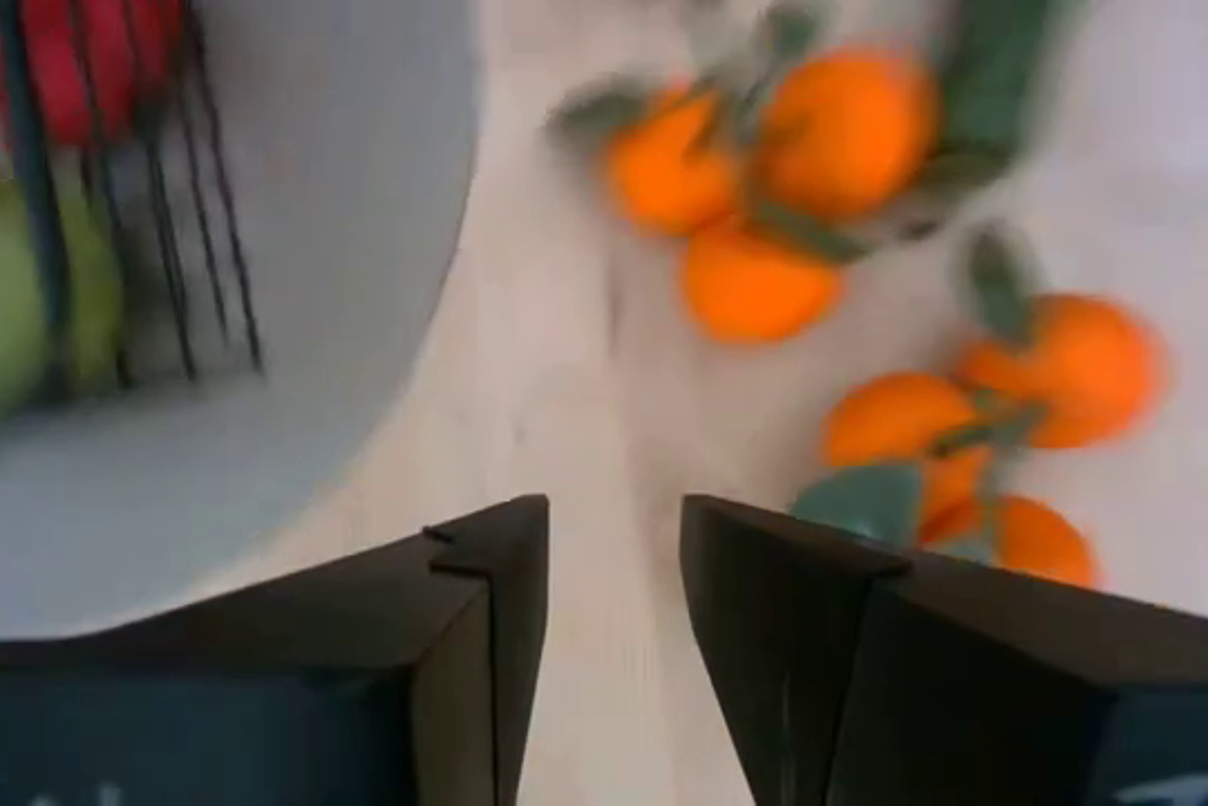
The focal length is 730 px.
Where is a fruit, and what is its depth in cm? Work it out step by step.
Location: (851, 113)
Endpoints: (818, 217), (874, 49)
Size in the image = √((874 − 818)² + (217 − 49)²) = 177 px
True size ≈ 4.9 cm
Distance = focal length × true size / size in the image = 730 × 4.9 / 177 = 20.2 cm
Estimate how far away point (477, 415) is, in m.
0.246
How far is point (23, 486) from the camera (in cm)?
25.6
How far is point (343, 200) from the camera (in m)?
0.256
